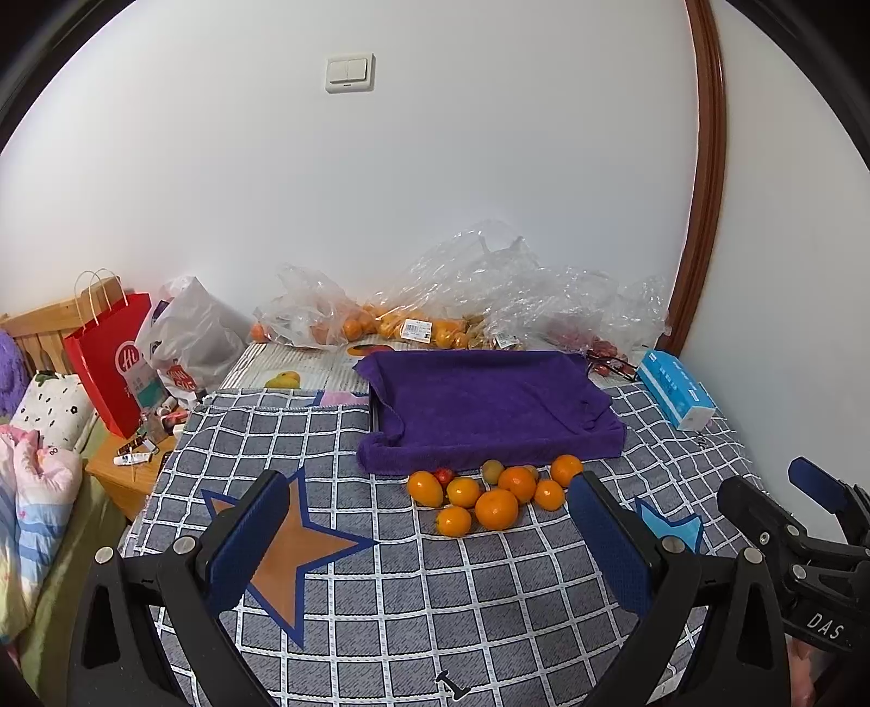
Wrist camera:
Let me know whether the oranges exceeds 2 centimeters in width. Yes.
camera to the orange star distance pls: 26.6 centimeters.
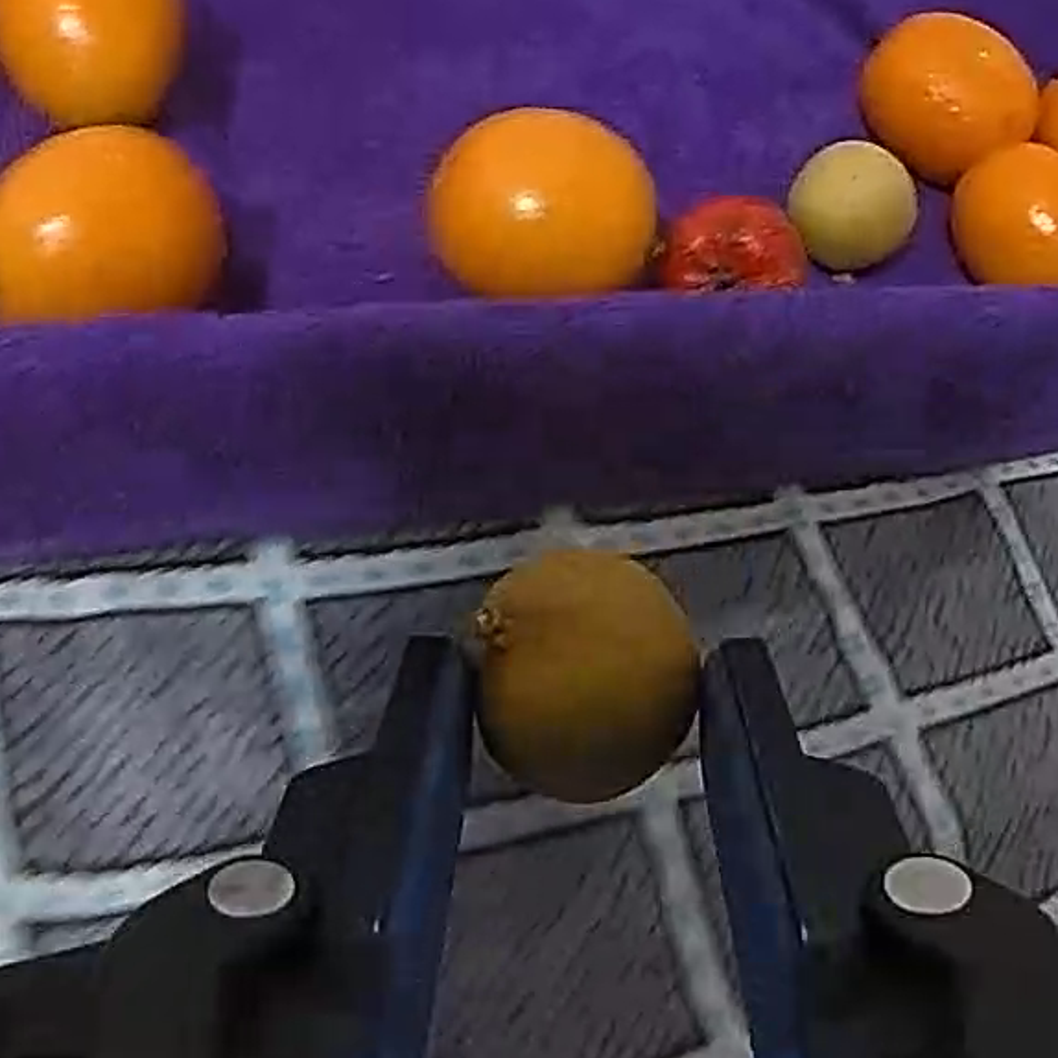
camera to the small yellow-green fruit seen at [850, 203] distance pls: 19.9 centimeters.
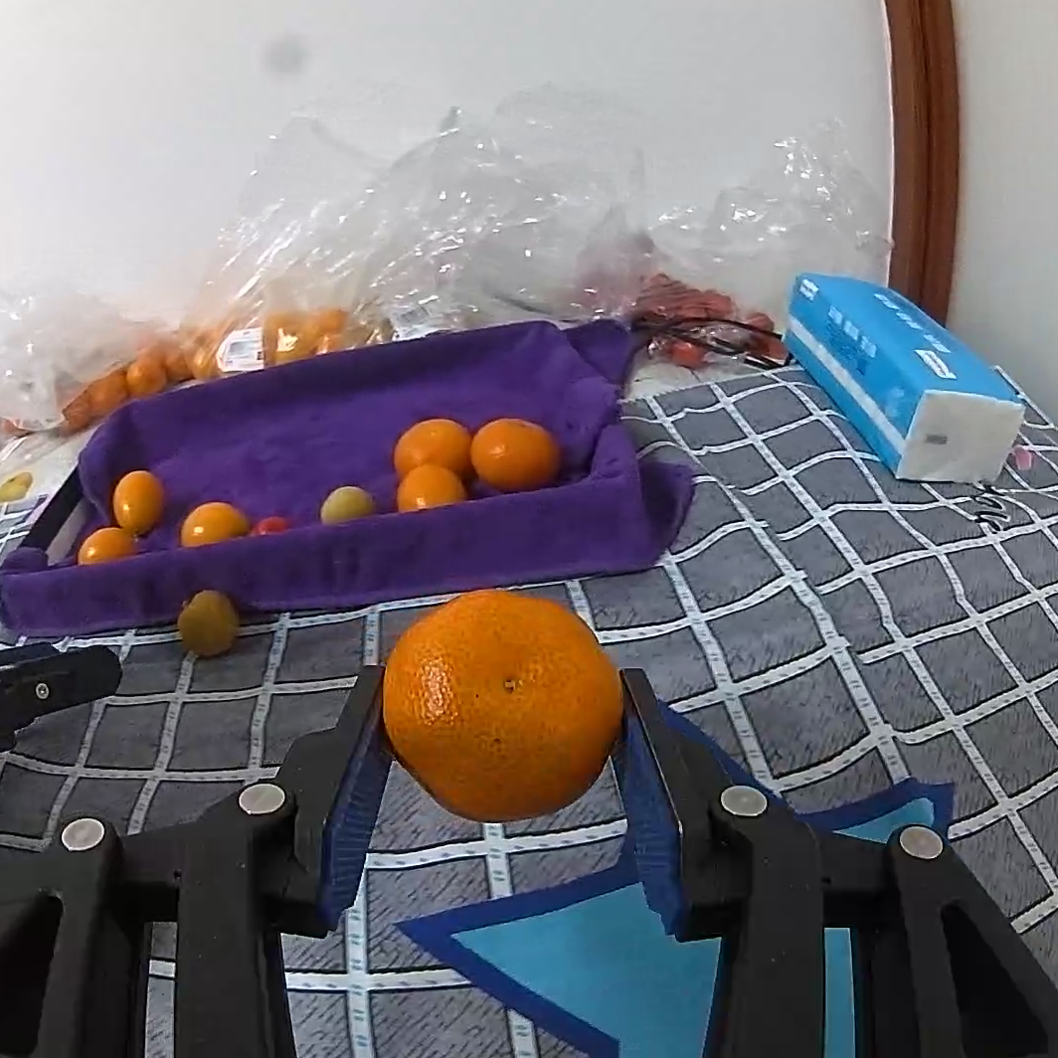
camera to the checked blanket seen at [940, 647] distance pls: 18.7 centimeters.
